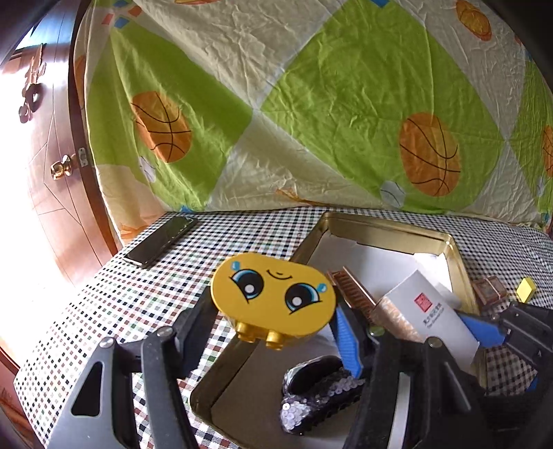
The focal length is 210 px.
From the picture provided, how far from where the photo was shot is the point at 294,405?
0.100 m

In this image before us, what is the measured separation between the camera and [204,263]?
29.5 centimetres

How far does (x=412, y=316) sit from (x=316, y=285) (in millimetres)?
61

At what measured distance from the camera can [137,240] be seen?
37.2 centimetres

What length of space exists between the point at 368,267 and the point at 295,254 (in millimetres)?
107

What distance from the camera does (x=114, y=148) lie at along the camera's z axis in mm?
370

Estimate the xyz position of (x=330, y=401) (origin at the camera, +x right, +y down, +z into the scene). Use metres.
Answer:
(0.039, 0.106, 0.101)

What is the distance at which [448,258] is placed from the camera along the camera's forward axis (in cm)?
20.7

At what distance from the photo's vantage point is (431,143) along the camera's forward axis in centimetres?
26.6

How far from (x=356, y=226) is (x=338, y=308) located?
21.7cm

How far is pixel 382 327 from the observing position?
0.249 ft

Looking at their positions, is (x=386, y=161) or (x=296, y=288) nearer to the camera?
(x=296, y=288)

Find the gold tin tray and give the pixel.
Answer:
(460, 263)

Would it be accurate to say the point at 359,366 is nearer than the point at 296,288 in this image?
Yes

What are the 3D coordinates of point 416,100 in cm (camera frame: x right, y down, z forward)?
(24.2, -22.5, 23.3)

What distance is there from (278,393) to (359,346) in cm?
10.4

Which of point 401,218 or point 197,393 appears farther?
point 401,218

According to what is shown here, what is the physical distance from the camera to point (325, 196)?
0.395 metres
